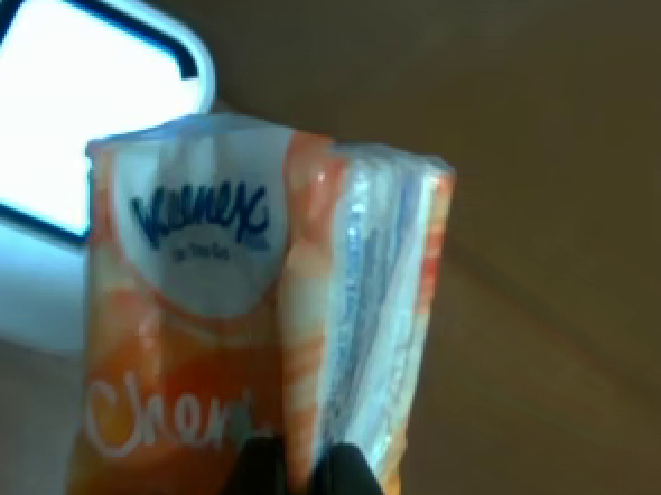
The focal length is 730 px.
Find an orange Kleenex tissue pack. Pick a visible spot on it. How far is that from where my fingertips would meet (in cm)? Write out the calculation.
Where the fingertips would meet: pixel (310, 479), depth ~ 9.5 cm
Orange Kleenex tissue pack: pixel (265, 227), depth ~ 9.5 cm
Forward = object depth - fingertip depth = 9.5 - 9.5 = 0.0 cm
Right of the fingertips ~ -0.6 cm
Down from the fingertips ~ -3.3 cm
Straight-line distance = sqrt(forward**2 + right**2 + down**2) = sqrt(0.0**2 + (-0.6)**2 + (-3.3)**2) = 3.4 cm
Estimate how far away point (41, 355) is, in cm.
29.0
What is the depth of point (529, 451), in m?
0.39
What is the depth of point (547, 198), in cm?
35.5
